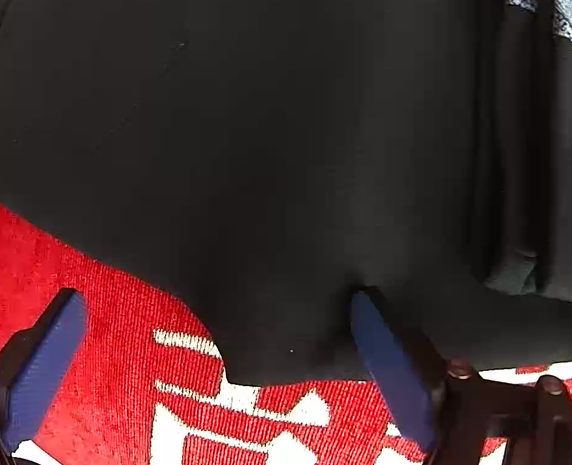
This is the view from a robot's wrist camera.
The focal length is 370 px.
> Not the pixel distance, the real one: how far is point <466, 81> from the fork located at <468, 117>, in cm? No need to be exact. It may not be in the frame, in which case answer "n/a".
n/a
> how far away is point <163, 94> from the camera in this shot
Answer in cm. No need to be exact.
Approximately 13 cm.
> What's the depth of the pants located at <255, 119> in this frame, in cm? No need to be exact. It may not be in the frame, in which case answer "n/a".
Approximately 13 cm.
